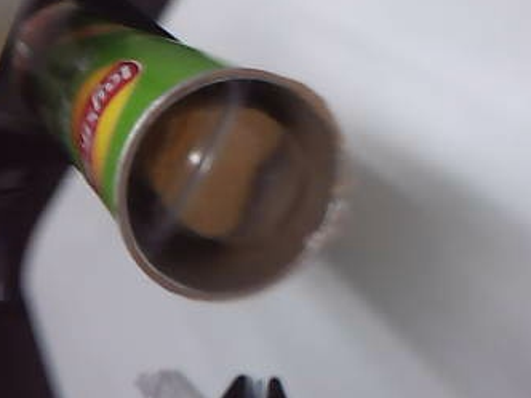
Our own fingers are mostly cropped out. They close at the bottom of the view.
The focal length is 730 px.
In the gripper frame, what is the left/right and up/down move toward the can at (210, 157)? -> Left: 29 mm, then down: 50 mm.
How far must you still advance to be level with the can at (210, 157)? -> 121 mm.
